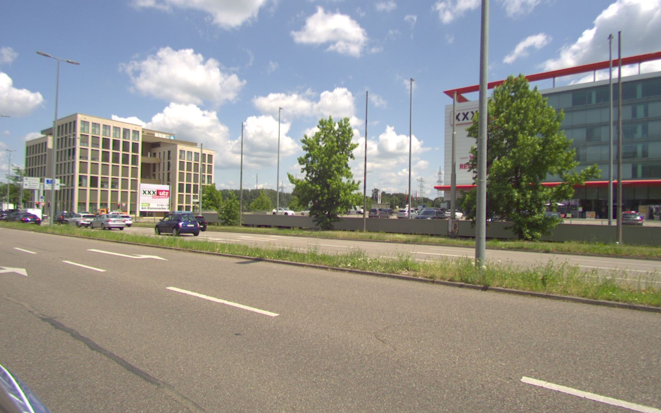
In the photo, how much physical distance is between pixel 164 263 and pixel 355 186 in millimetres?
25805

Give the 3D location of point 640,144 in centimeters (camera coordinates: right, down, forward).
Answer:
(5343, -1048, 6701)

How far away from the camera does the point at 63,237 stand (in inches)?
843

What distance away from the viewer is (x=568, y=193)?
76.6 ft

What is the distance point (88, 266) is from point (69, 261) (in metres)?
1.55

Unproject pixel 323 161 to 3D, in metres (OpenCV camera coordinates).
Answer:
(-0.61, -3.68, 32.28)

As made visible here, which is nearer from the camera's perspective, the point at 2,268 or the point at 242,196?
the point at 2,268

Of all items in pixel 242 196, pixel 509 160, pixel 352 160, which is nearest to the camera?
pixel 509 160

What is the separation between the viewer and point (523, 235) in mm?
24059

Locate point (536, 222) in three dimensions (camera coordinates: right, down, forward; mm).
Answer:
(12696, 936, 23929)

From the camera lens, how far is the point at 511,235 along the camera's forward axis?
29.9 metres

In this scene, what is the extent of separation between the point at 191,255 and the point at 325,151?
69.3 feet

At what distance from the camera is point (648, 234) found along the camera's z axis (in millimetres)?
24998

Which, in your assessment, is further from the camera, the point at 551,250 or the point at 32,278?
the point at 551,250

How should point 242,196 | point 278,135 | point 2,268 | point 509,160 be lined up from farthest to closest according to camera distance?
point 278,135 → point 242,196 → point 509,160 → point 2,268

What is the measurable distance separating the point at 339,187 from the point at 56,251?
2139cm

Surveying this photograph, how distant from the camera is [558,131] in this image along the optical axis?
2366cm

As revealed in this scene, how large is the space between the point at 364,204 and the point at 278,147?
16353 mm

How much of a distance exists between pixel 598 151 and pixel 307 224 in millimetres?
59506

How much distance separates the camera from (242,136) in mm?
41741

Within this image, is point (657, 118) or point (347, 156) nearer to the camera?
point (347, 156)

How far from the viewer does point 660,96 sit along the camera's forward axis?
65278 mm

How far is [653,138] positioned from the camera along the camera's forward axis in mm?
65823
